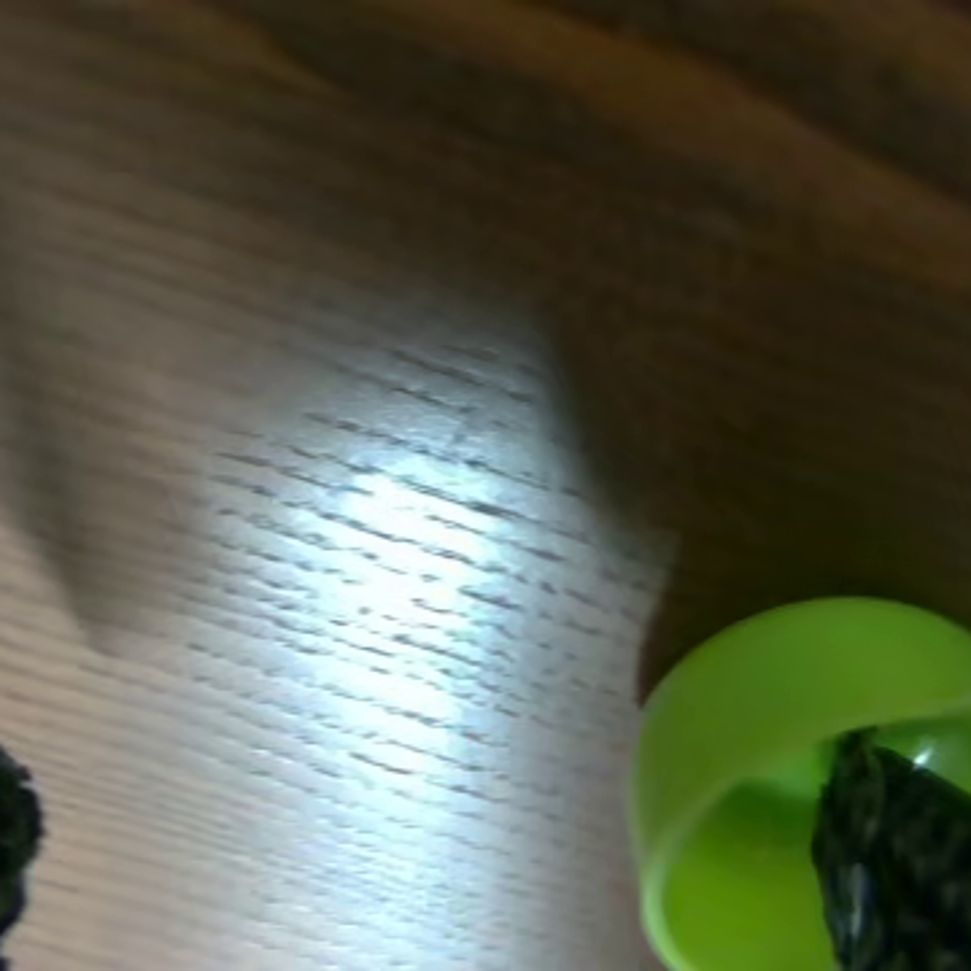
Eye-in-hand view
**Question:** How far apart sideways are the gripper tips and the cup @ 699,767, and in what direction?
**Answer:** 0.03 m to the right

